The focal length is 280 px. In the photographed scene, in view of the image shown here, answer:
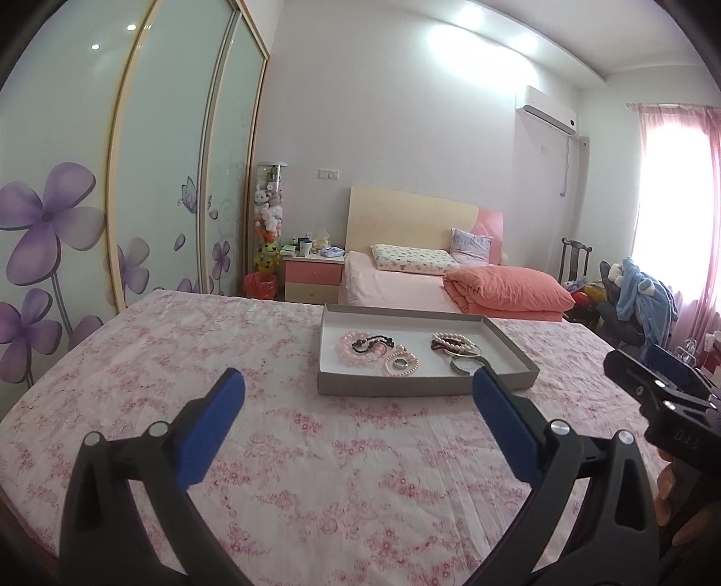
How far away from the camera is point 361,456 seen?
235mm

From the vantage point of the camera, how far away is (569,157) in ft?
7.303

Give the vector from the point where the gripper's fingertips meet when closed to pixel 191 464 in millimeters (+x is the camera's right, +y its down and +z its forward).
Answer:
(-49, 15, -72)

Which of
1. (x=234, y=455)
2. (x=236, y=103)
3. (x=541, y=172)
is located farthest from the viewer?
(x=541, y=172)

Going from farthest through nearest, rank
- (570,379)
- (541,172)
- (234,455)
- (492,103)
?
1. (541,172)
2. (492,103)
3. (570,379)
4. (234,455)

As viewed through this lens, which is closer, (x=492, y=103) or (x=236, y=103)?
(x=236, y=103)

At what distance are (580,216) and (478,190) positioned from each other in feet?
4.706

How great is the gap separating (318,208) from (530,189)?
2.168 metres

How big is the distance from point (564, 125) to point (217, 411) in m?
3.522

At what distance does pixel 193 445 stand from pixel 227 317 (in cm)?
44.6

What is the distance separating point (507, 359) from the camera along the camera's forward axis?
1.390 feet

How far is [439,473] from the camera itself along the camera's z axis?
8.58 inches

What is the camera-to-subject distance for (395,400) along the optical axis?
0.322m

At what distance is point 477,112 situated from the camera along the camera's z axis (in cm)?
204.1

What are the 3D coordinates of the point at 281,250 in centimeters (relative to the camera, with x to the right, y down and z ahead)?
(-58.8, -32.8, 203.0)

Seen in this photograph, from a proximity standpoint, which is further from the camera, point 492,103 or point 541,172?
point 541,172

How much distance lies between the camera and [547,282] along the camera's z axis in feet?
4.340

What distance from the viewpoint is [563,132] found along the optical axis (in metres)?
2.114

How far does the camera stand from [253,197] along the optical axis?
2.151 m

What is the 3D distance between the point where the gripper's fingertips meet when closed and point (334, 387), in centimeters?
19.9

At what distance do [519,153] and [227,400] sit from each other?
3.070 meters

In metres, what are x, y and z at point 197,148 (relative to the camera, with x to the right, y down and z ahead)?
(-0.883, -0.794, 1.163)

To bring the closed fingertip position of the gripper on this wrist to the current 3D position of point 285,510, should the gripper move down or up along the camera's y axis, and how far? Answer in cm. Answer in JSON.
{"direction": "down", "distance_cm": 14.1}

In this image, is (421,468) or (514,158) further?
(514,158)

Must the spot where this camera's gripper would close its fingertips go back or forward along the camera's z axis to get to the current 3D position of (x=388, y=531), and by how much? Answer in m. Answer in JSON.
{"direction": "forward", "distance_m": 0.028}

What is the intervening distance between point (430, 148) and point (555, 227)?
1.732 meters

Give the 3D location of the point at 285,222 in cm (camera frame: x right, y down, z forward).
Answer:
(-63.4, -61.1, 226.8)
